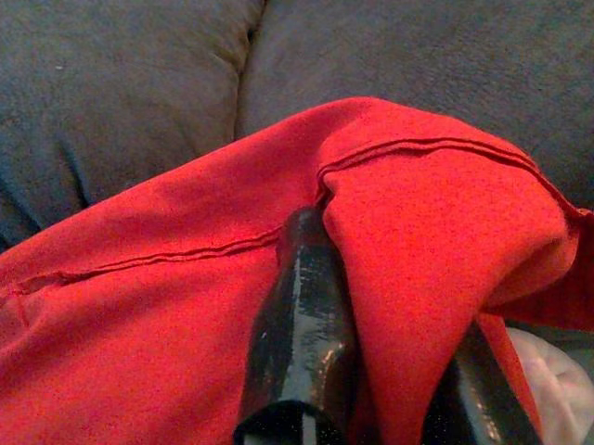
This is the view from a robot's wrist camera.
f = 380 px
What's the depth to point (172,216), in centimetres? 11.3
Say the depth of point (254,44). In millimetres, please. 312
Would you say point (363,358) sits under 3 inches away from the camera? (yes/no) Yes
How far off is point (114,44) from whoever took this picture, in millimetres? 197
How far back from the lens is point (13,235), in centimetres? 15.6
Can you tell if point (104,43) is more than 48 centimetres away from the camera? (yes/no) No
